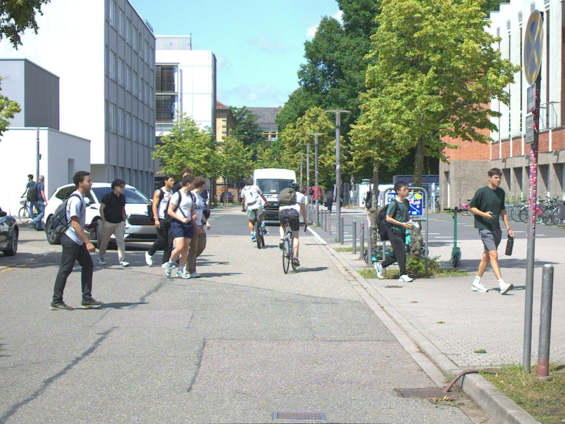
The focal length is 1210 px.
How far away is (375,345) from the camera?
12.8 meters

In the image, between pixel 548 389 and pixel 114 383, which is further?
pixel 114 383

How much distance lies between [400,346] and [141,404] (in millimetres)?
4334

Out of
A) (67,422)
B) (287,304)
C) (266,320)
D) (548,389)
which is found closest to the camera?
(67,422)

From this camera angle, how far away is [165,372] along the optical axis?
10.6m

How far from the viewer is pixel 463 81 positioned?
22.8 m

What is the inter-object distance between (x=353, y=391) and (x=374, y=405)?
2.09 ft

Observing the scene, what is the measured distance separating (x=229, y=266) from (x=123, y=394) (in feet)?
50.2

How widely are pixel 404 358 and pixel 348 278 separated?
32.4ft

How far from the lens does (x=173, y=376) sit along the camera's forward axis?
1045 centimetres

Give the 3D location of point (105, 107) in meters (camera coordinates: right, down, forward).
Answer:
(-11.68, -6.80, 79.80)

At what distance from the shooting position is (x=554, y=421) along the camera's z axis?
7766 millimetres

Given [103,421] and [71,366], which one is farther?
[71,366]

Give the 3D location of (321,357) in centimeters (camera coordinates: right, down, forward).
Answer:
(37, 139, 1168)

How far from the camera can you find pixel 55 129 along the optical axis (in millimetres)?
60618

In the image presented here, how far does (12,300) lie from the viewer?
1683cm

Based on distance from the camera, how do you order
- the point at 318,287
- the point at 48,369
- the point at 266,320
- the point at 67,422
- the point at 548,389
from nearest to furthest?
the point at 67,422 < the point at 548,389 < the point at 48,369 < the point at 266,320 < the point at 318,287

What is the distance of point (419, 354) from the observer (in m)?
12.1

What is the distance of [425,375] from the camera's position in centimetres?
1064

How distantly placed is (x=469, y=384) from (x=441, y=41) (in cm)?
1325

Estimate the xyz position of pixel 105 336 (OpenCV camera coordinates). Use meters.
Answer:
(-1.92, 1.34, 13.08)

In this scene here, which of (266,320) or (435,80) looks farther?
(435,80)

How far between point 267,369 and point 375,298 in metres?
7.19
